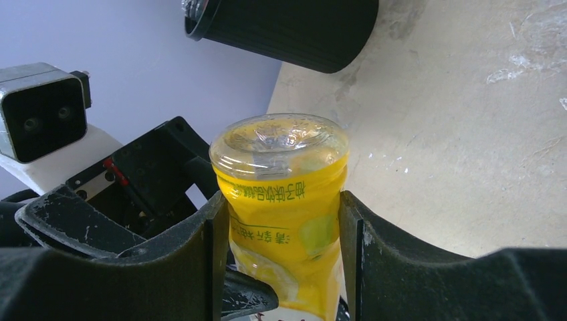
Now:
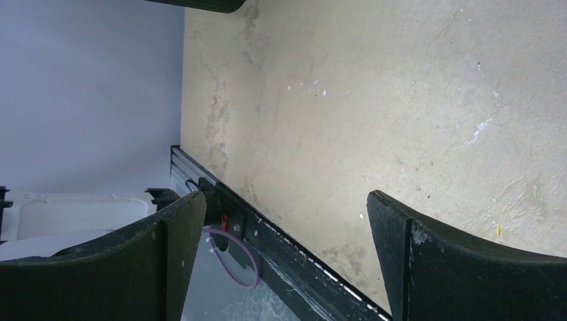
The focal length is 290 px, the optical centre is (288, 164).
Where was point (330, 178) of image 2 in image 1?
hidden
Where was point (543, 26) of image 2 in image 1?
out of view
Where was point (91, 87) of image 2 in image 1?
[190, 110]
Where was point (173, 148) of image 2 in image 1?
hidden
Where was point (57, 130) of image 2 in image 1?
hidden
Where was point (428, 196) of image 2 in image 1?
hidden
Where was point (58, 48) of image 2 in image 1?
[176, 74]
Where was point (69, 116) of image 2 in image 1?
hidden
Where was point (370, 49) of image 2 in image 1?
[462, 144]
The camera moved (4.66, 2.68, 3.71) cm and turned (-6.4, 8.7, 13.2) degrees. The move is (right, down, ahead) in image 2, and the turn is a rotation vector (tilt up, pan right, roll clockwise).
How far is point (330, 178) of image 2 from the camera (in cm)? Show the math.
In image 1: hidden, so can't triangulate
Depth by eye ≈ 38.8 cm
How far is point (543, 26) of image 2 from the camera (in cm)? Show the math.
In image 1: out of view, so can't triangulate
Depth by eye ≈ 21.2 cm
